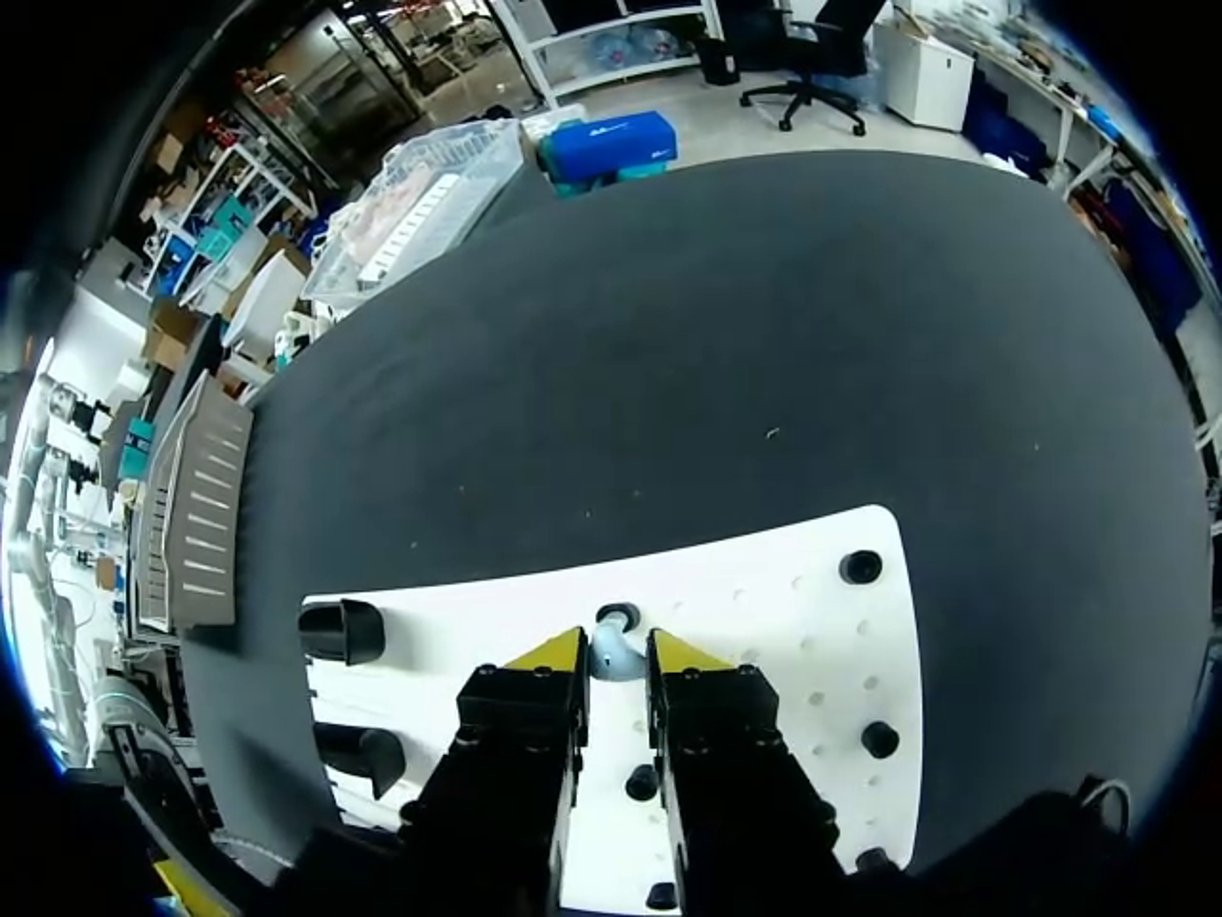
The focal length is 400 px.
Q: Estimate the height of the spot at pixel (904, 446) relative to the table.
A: Roughly 0.0 cm
